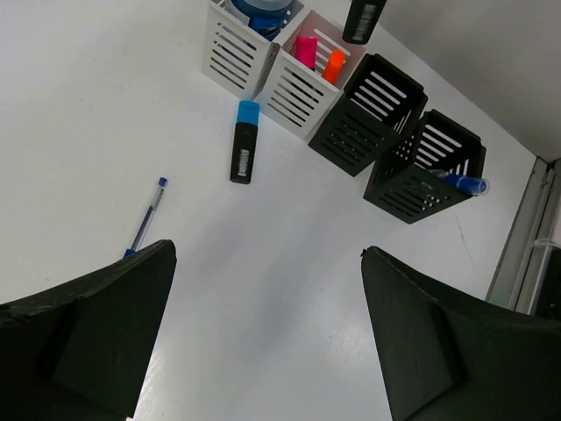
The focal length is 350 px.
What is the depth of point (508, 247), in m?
0.493
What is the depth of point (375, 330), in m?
0.128
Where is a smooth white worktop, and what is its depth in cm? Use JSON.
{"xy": [114, 96], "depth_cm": 38.8}
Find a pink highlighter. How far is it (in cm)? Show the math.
Location: (305, 49)
Edge pixels: (294, 51), (315, 53)
Apparent size = √((315 − 294)² + (53 − 51)²) = 21 px
Physical size ≈ 2.6 cm
Depth = focal length × physical size / apparent size = 350 × 2.6 / 21 = 43.3 cm
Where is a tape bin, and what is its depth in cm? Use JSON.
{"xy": [233, 51], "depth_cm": 37.6}
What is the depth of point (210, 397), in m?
0.324
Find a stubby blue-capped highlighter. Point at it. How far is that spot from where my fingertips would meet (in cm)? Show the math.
Where the fingertips would meet: at (266, 252), depth ≈ 14.9 cm
Stubby blue-capped highlighter: at (244, 139), depth ≈ 40.3 cm
Ahead = object depth − fingertip depth = 40.3 − 14.9 = 25.4 cm
Right of the fingertips ≈ -3.6 cm
Down from the fingertips ≈ -10.3 cm
Total distance = √(ahead² + right² + down²) = √(25.4² + (-3.6)² + (-10.3)²) = 27.6 cm
